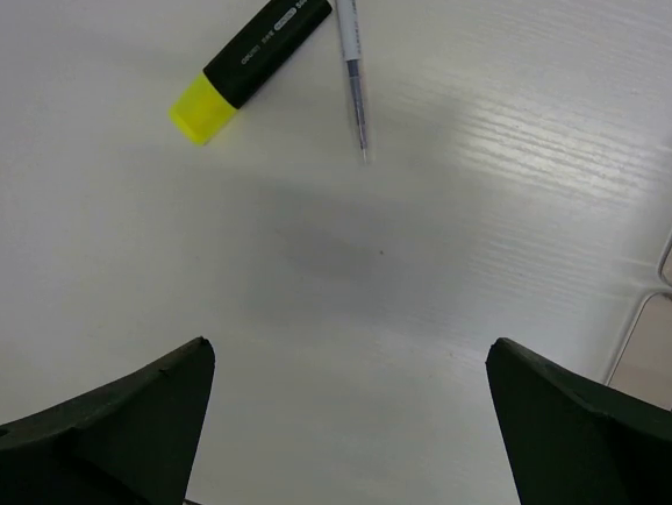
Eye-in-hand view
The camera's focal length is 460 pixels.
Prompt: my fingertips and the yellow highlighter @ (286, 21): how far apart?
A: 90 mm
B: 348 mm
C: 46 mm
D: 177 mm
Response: D

